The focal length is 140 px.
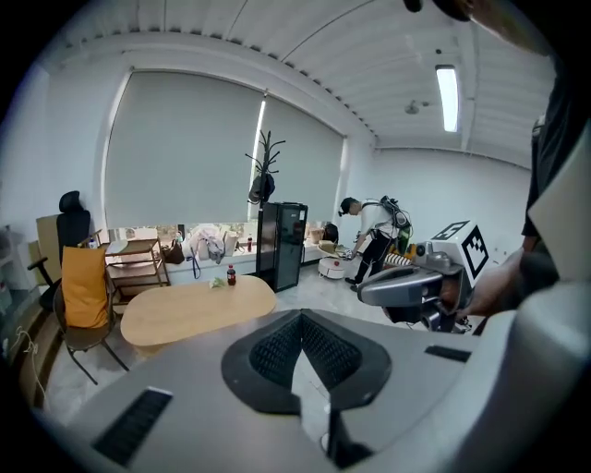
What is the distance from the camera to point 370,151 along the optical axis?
8.701ft

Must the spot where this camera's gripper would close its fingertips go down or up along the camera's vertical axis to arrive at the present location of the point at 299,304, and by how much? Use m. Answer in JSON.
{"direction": "down", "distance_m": 0.702}

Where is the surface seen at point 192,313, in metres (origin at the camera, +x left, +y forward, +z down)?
(0.595, 0.627, 0.434)

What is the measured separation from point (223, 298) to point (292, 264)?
3.109 feet

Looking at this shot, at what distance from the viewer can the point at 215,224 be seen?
1.590 meters

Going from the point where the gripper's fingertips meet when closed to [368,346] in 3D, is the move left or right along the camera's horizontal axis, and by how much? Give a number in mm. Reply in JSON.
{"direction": "right", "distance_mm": 27}

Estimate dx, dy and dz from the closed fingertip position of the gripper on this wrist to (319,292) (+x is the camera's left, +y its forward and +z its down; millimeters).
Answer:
(-279, 1628, 662)

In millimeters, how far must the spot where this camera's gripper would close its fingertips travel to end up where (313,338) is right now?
31

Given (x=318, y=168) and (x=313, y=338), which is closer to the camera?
(x=313, y=338)

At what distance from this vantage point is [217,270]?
4.934 ft

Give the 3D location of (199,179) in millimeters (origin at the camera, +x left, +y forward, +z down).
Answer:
(1098, 1309, -651)

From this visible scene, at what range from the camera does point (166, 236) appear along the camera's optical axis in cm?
126.5

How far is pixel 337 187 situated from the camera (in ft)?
8.543

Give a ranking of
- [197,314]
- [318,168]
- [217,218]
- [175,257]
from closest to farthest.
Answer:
[197,314]
[175,257]
[217,218]
[318,168]

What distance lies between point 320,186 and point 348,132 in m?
1.273

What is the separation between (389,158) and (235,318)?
149.18 inches

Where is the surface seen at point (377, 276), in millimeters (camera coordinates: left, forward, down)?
(-117, 184, 57)

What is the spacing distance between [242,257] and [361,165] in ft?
9.248

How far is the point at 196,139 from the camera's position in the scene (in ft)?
3.769

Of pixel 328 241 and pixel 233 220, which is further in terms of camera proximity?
pixel 328 241

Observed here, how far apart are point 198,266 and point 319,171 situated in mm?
2244

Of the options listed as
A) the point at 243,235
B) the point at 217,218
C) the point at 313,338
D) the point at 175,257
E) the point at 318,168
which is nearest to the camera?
the point at 313,338

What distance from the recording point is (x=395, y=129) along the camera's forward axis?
6.521 ft

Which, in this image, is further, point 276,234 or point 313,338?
point 276,234

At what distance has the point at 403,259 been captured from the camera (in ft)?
7.166

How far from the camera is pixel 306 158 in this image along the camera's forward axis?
1.995m

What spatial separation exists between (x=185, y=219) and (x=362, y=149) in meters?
3.292
